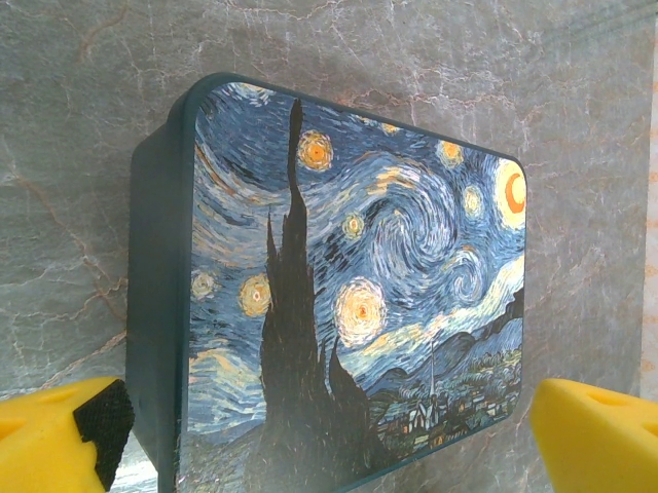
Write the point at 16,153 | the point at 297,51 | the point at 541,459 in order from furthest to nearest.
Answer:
the point at 541,459
the point at 297,51
the point at 16,153

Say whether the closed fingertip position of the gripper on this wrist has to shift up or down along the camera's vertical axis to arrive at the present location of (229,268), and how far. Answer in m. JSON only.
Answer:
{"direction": "up", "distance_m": 0.029}

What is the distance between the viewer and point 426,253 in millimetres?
156

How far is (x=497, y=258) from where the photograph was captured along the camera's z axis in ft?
0.62

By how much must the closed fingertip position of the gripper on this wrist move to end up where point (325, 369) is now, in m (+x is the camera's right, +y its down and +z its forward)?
(-0.001, 0.004, 0.035)

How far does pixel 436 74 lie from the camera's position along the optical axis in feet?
0.91

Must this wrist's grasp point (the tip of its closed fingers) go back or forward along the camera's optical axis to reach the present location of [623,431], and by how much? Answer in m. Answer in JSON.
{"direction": "back", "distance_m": 0.027}

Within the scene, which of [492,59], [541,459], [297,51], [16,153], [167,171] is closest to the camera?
[167,171]

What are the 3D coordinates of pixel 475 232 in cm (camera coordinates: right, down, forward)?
(6.6, -0.7, 17.7)

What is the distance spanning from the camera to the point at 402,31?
0.840 feet

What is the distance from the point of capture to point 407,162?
0.15 m

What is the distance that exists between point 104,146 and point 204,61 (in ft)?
0.19

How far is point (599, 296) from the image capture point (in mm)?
462

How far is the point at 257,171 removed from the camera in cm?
11.2

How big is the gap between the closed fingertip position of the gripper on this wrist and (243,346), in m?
0.03

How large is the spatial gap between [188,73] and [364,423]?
15.9 cm

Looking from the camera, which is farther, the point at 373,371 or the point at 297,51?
the point at 297,51

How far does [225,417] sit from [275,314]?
3.0 cm

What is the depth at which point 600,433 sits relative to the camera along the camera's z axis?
7.2 centimetres

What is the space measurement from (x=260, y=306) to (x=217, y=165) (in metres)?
0.04

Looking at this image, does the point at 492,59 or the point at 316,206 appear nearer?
the point at 316,206

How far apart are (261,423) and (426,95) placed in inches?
9.26

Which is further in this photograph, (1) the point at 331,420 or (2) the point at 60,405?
(1) the point at 331,420

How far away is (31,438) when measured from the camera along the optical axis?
0.07 metres

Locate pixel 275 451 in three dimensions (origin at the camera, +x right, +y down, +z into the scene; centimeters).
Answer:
(-1.4, 6.0, 11.8)

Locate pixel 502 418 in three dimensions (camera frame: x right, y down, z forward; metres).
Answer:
(0.086, 0.083, 0.194)

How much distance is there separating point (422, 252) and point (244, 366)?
0.08 meters
